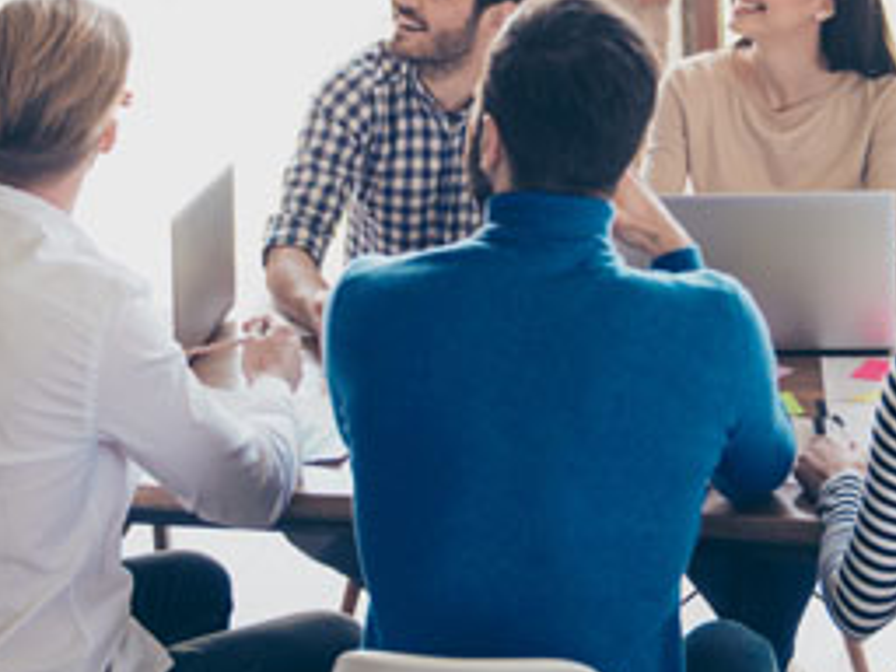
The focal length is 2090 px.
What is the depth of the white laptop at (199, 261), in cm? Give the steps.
Endpoints: (204, 185), (204, 348)
Real span: about 23.5 cm
Apparent span = 348 - 185 = 163 px
Depth = focal length * real span / apparent span = 2090 * 23.5 / 163 = 301.3 cm
